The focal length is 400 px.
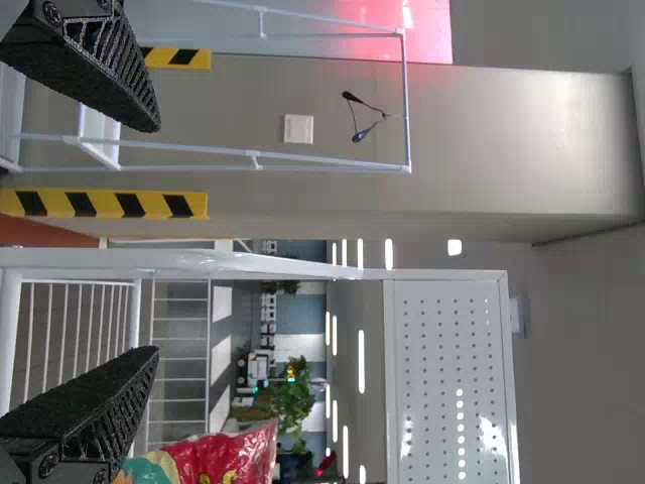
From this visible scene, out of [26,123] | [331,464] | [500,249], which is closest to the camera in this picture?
[26,123]

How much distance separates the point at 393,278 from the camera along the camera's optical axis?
0.569 m

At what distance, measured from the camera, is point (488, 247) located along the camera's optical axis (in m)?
3.007

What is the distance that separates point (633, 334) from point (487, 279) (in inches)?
65.79

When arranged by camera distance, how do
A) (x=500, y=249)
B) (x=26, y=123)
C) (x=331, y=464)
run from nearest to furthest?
(x=26, y=123), (x=500, y=249), (x=331, y=464)

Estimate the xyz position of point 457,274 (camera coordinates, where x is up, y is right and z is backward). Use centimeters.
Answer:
(-5.4, 19.9, -58.3)

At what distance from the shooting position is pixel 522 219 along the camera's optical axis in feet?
5.796

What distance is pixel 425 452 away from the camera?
54.4 centimetres

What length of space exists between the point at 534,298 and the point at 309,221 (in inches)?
62.51

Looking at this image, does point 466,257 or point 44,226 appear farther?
point 466,257

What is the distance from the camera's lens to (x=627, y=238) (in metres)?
1.812

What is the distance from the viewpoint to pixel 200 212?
158.2 cm

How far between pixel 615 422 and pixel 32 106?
2884 mm

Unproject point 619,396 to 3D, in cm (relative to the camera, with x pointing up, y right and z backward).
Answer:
(-72.6, 136.1, -179.3)

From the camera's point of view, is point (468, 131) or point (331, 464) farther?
point (331, 464)

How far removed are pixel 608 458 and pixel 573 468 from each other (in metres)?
0.258

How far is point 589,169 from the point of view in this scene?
67.84 inches

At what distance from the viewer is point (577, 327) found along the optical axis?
2067 mm

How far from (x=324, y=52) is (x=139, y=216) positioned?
3.449 ft

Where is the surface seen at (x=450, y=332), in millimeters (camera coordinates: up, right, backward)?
(-136, 186, -569)

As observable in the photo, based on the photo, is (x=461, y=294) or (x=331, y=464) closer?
(x=461, y=294)

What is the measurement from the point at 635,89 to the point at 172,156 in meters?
2.051

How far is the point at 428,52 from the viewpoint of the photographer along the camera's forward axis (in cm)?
178.6
